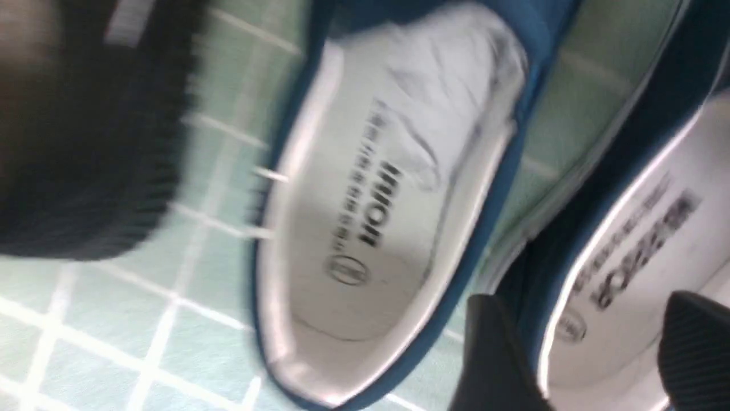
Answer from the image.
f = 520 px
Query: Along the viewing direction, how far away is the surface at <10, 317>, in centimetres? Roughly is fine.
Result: 24 cm or so.
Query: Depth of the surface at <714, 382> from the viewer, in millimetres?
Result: It's roughly 87 mm from the lens.
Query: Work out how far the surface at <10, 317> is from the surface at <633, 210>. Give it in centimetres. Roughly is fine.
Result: I get 28 cm.
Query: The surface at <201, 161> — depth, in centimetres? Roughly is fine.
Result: Around 22 cm.
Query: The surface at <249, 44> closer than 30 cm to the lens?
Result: Yes
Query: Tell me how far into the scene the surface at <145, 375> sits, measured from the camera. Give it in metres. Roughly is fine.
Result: About 0.25 m from the camera.
